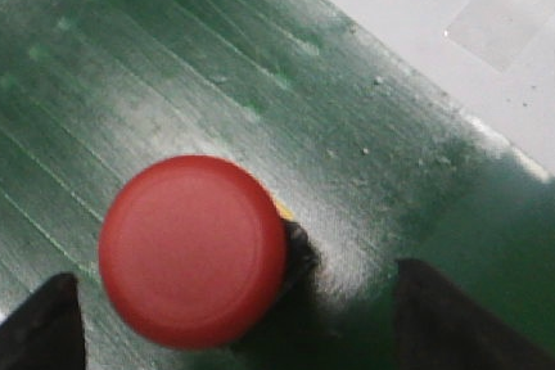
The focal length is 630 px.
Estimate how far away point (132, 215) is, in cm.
13.6
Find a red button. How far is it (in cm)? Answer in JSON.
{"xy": [193, 240], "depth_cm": 13.2}
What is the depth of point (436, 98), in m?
0.199
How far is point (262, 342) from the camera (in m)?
0.189
